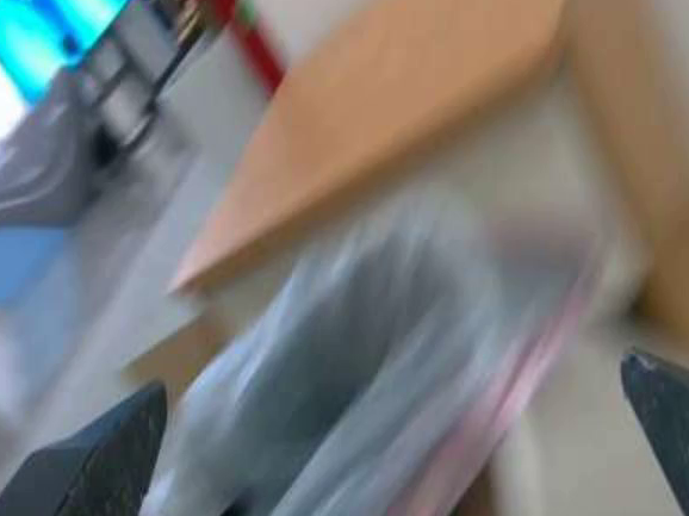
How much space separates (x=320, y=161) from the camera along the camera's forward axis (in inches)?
18.96

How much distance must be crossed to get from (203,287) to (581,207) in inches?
13.30

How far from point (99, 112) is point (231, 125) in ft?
14.741

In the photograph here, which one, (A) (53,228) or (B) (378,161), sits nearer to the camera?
(B) (378,161)

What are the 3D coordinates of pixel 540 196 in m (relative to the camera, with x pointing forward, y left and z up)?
(0.418, -0.140, 0.033)

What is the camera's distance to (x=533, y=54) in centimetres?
34.7

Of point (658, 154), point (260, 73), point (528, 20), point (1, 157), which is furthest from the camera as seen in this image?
point (1, 157)

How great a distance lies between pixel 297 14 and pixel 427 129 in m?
0.473

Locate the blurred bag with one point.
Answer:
(349, 467)

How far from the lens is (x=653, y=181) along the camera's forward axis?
18.15 inches

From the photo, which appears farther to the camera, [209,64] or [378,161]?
[209,64]

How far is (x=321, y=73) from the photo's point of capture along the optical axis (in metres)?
0.642

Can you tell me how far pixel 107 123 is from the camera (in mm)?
5259

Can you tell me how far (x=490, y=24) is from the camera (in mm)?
408

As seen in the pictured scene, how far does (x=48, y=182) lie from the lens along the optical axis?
15.751ft

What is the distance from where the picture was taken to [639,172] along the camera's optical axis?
42.7cm

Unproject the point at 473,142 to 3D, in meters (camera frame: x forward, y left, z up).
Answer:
(0.407, -0.089, 0.059)

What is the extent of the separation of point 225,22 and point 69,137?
14.488 feet
